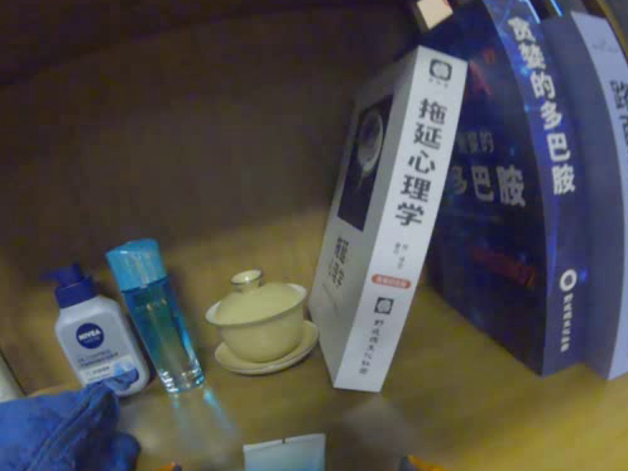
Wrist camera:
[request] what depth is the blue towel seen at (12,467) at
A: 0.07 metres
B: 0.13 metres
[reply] B: 0.13 metres
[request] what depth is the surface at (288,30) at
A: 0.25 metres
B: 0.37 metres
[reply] B: 0.37 metres
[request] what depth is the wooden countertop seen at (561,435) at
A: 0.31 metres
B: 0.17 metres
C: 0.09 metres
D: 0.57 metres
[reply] B: 0.17 metres
